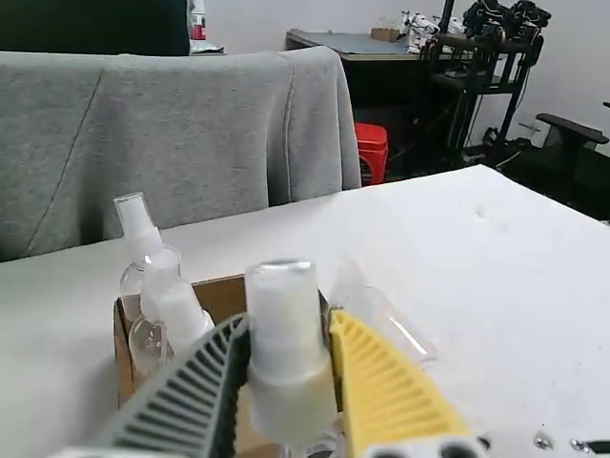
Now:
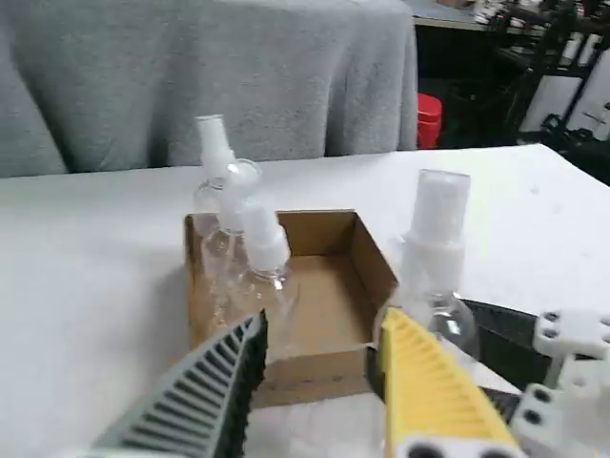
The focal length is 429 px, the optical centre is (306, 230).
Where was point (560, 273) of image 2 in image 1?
[516, 299]
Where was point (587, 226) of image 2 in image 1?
[535, 246]
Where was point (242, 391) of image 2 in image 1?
on the gripper
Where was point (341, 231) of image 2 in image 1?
hidden
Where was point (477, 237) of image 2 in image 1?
[432, 271]
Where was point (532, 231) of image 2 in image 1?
[483, 258]
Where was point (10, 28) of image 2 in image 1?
out of view
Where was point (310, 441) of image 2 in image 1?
out of view
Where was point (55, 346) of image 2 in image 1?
out of view
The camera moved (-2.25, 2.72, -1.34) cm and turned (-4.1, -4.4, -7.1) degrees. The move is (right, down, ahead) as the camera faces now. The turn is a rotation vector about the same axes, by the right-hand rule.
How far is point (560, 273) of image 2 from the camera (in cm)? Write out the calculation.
Match in image 1: (516, 299)
Lens distortion: small
With the camera's turn undone = (516, 299) rotated by (4.1, 4.4, 7.1) degrees = (547, 298)
Shift in y = 298 - 273 = 25 px
Pixels from centre = 298 - 230 = 68 px
Depth = (focal length · move down - pixels from centre · move ahead) / shift = (429 · 2.72 - 68 · (-1.34)) / 25 = (1166.88 - (-91.12)) / 25 = 1258 / 25 = 50.3 cm
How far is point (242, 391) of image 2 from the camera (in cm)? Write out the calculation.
Match in image 1: it moves with the camera, so can't triangulate
Depth by eye ≈ 10.0 cm
